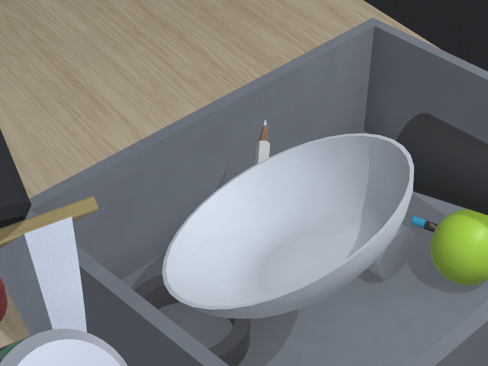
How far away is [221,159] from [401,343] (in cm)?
21.3

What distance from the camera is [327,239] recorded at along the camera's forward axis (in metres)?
0.739

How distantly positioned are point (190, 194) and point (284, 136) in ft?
0.369

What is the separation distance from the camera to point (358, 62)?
0.961 m

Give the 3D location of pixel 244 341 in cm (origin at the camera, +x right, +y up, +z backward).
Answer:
(0.0, -11.8, -77.9)

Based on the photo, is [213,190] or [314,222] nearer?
[314,222]

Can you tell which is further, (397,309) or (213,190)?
(213,190)

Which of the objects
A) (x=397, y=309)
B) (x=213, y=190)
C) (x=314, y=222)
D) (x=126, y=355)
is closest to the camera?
(x=126, y=355)

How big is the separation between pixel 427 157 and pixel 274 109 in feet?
0.473

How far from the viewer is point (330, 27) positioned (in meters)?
1.188

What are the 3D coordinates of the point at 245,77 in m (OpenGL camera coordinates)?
(0.001, 0.111, -1.103)

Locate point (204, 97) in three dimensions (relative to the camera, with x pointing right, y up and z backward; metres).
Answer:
(-0.040, 0.088, -1.072)

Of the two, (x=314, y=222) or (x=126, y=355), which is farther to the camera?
(x=314, y=222)

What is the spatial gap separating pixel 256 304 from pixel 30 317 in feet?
0.823

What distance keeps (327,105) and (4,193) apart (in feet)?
2.009

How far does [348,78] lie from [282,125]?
8.7 cm

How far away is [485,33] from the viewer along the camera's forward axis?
2882 mm

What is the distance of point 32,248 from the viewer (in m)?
0.389

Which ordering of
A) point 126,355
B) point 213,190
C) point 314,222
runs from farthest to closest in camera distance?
point 213,190 > point 314,222 > point 126,355

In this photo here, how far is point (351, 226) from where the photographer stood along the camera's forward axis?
2.421 ft

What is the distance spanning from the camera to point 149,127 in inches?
40.51

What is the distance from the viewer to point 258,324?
0.818m

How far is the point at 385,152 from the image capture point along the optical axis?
0.738 metres
